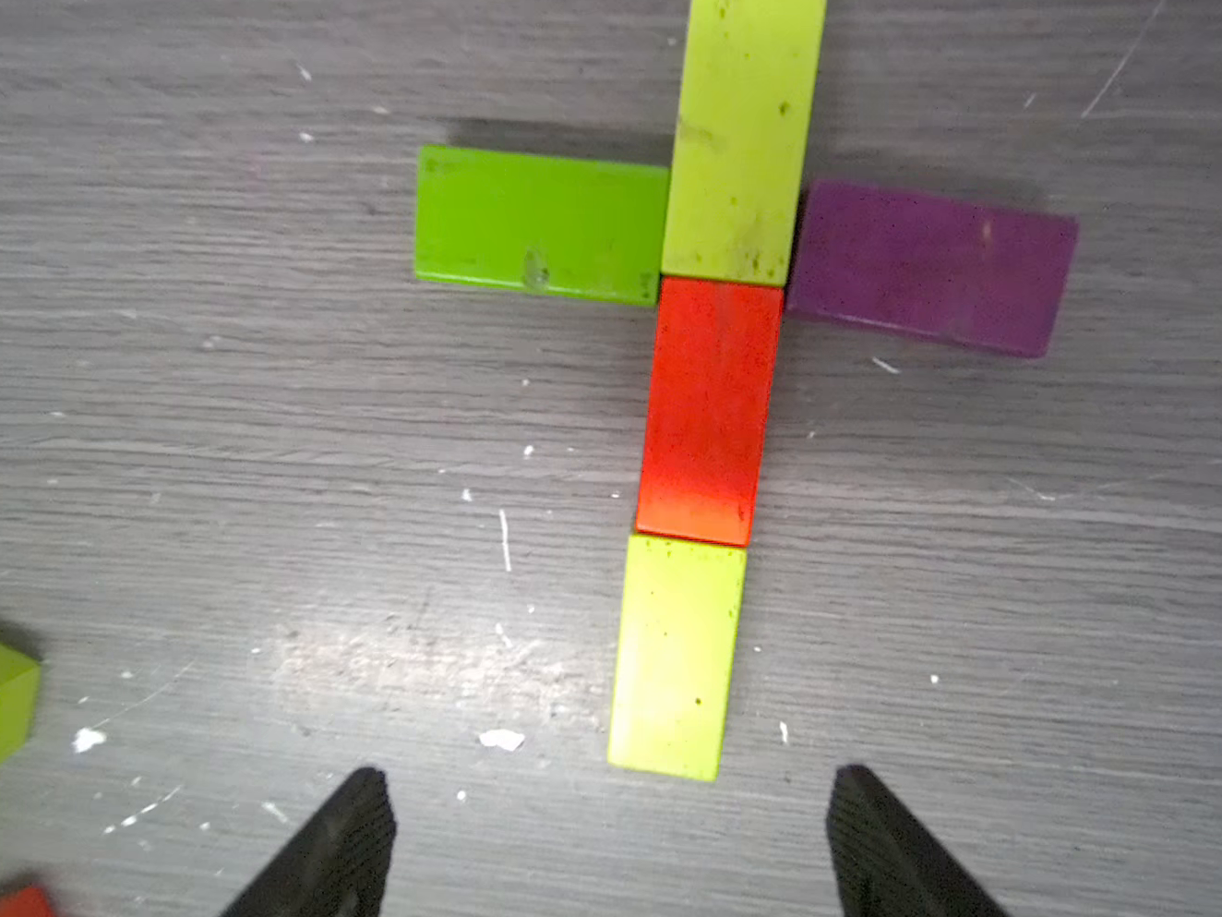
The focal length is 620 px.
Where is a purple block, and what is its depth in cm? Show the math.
Pixel: (920, 266)
Endpoints: (798, 242), (1063, 290)
Size in the image = sqrt((1063 - 798)^2 + (290 - 242)^2) = 269 px
Real size: about 5.8 cm
Distance from the camera = focal length * real size / size in the image = 620 * 5.8 / 269 = 13.4 cm
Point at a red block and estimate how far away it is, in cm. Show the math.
Pixel: (717, 319)
Endpoints: (649, 402), (766, 418)
Size in the image = sqrt((766 - 649)^2 + (418 - 402)^2) = 118 px
Real size: about 2.8 cm
Distance from the camera = focal length * real size / size in the image = 620 * 2.8 / 118 = 14.7 cm
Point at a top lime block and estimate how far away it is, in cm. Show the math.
Pixel: (754, 16)
Endpoints: (679, 120), (806, 135)
Size in the image = sqrt((806 - 679)^2 + (135 - 120)^2) = 128 px
Real size: about 2.8 cm
Distance from the camera = focal length * real size / size in the image = 620 * 2.8 / 128 = 13.6 cm
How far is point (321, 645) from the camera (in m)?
0.183
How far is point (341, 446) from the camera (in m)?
0.173
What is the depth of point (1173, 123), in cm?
13.9
